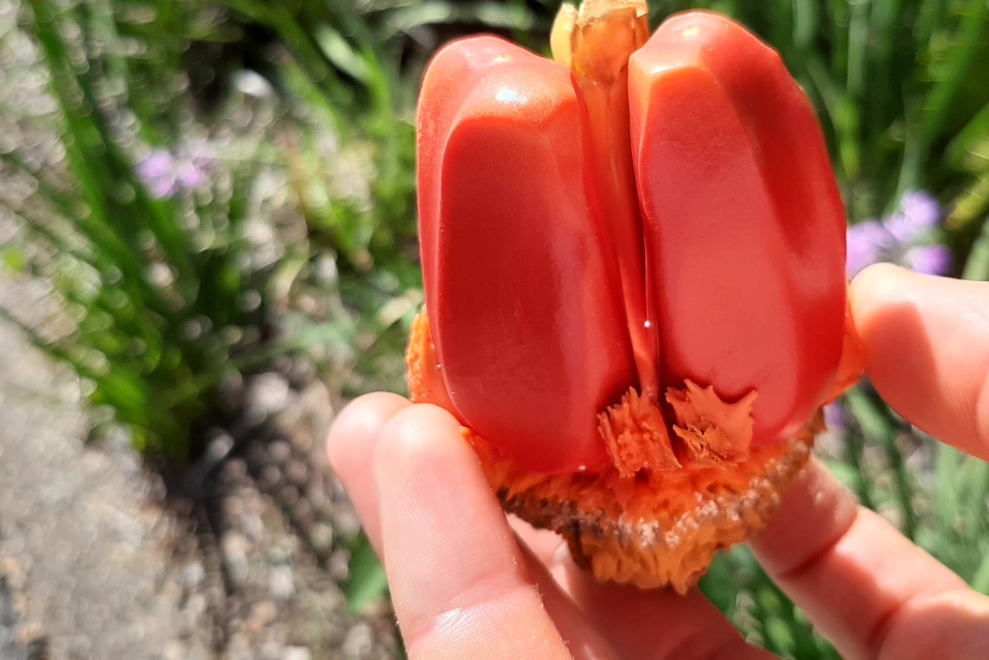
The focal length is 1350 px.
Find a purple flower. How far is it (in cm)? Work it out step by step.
Pixel: (901, 238)
Opposite edges: (847, 250), (935, 231)
Apparent size = √((935 - 847)² + (250 - 231)²) = 90 px
Actual size ≈ 2.9 cm
Distance from the camera = focal length · actual size / apparent size = 1350 · 2.9 / 90 = 43.5 cm
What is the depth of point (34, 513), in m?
0.476
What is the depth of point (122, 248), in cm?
44.5
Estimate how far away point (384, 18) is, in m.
0.600
